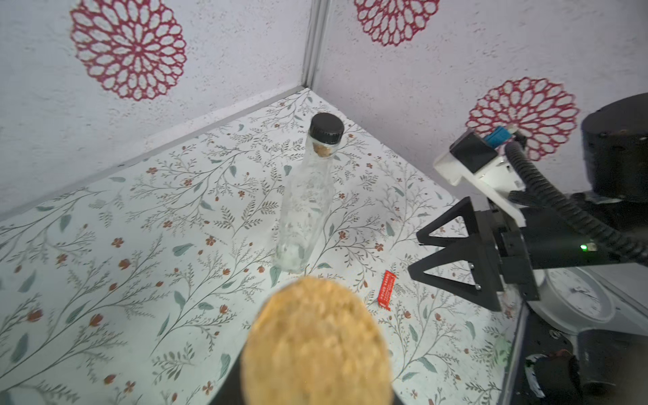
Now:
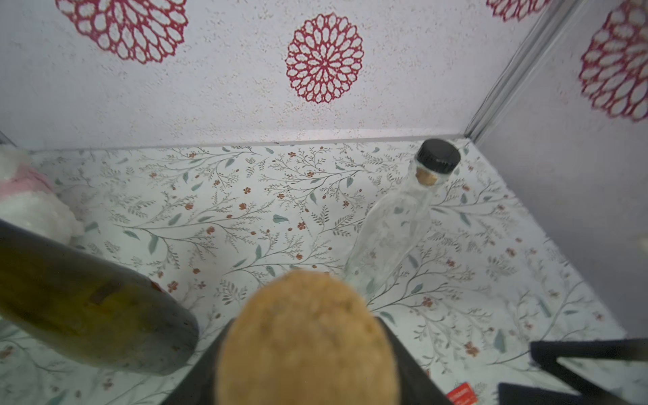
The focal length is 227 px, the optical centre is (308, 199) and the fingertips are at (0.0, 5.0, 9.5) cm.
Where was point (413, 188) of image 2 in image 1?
[316, 161]
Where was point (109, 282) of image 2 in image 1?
out of view
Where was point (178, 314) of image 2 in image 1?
out of view
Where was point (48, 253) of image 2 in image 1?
out of view
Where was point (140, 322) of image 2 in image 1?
out of view
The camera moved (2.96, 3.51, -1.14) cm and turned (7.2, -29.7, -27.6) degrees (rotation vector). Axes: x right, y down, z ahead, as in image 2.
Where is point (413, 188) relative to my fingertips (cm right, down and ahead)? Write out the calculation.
In image 1: (316, 161)
Lens distortion: small
Corrected for the turn = (316, 161) rotated by (-7.2, 29.7, 27.6) degrees = (456, 226)
Disparity in x = 456 - 413 = 43 px
Pixels from centre = 456 - 308 = 148 px
Depth = (focal length * move right - pixels from centre * move ahead) / disparity = (227 * 2.96 - 148 * (-1.14)) / 43 = (671.92 - (-168.72)) / 43 = 840.64 / 43 = 19.5 cm
Right of the camera = (x - centre x) * depth / focal length = (413 - 308) * 19.5 / 227 = 9.0 cm
Down from the camera = (y - centre y) * depth / focal length = (188 - 199) * 19.5 / 227 = -0.9 cm
From the fingertips = (right, down, depth) - fingertips = (9.0, -0.9, 19.5) - (0.0, 5.0, 9.5) = (9.0, -5.9, 10.0) cm
Between the fingers? no
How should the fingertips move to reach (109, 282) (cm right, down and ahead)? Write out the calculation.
In image 1: out of view, so can't triangulate
Estimated depth ≈ 17.8 cm
Right of the camera ≈ -15.6 cm
Down from the camera ≈ 6.1 cm
From the fingertips = (right, down, depth) - fingertips = (-15.6, 6.1, 17.8) - (0.0, 5.0, 9.5) = (-15.6, 1.1, 8.3) cm
Between the fingers? no
